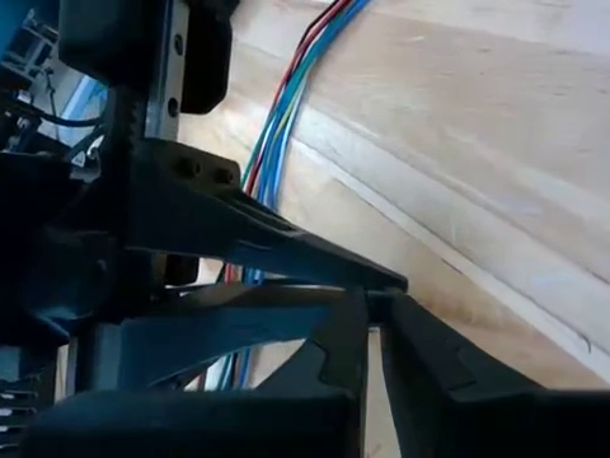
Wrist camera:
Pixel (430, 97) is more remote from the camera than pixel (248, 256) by 0.06 meters.
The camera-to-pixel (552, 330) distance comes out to 0.12 meters.
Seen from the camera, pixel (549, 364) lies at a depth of 0.12 meters.
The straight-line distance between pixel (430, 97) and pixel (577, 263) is 0.10 meters.
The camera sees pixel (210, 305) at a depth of 0.13 meters.
